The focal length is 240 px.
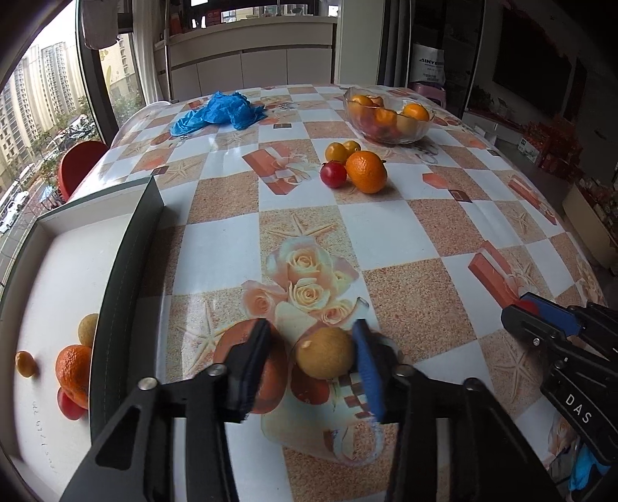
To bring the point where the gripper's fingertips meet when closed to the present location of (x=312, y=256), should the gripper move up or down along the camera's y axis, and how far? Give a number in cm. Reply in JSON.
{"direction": "up", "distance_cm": 3.9}

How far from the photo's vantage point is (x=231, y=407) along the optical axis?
0.063 meters

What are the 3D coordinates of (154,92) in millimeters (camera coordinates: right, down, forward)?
(-1006, -1093, 972)

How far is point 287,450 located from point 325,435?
0.066ft

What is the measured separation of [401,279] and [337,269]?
0.139 feet

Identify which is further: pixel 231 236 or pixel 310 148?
pixel 310 148

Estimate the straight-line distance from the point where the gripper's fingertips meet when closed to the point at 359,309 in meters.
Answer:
0.029

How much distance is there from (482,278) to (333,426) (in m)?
0.147

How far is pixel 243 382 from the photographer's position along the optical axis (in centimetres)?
7.2

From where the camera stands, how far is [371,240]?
0.544 feet

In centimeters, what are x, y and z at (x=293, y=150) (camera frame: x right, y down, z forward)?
(-2.0, -12.7, 24.5)

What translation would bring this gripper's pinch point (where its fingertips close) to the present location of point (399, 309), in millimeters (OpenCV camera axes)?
(53, -7, 4)

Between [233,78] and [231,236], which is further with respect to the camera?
[233,78]

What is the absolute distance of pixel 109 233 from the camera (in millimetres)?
166

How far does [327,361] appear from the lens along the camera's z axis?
0.099 m

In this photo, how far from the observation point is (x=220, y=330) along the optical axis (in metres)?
0.124

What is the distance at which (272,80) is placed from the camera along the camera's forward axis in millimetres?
1171

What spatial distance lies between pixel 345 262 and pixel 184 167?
21.5 cm

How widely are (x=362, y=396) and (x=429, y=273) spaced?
93mm

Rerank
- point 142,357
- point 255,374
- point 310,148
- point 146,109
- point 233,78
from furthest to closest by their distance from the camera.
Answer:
point 233,78 > point 146,109 > point 310,148 > point 142,357 > point 255,374

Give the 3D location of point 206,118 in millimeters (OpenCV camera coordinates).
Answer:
(-165, -228, 297)

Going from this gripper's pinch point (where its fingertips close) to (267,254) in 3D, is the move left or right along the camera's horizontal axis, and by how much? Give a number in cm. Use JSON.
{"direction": "left", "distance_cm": 2.9}

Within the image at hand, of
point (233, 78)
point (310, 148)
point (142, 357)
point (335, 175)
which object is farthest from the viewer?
point (233, 78)

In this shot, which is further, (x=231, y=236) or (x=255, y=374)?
(x=231, y=236)

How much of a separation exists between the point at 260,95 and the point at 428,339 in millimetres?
535

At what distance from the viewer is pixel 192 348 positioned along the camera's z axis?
4.61 inches

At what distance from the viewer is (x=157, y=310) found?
0.129 meters
